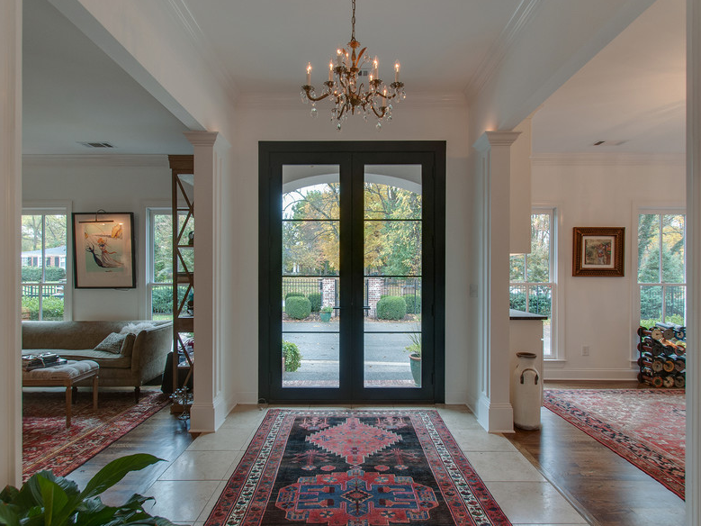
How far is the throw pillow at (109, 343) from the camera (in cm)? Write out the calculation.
Endpoints: (94, 346), (121, 351)
Real size ≈ 29.3 cm
Size in the image = √((121 − 94)² + (351 − 346)²) = 27 px
Focal length ≈ 430 px
Distance from the camera = focal length × real size ÷ size in the image = 430 × 29.3 ÷ 27 = 466.6 cm
